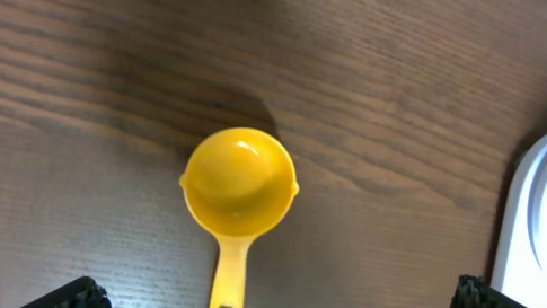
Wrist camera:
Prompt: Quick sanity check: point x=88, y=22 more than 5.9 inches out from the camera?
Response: Yes.

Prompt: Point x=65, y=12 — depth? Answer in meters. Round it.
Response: 0.22 meters.

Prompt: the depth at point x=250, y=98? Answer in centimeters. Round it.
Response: 24 centimeters.

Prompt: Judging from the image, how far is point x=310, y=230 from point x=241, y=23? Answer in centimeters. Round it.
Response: 15 centimeters.

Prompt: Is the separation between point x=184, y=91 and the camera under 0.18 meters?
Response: No.

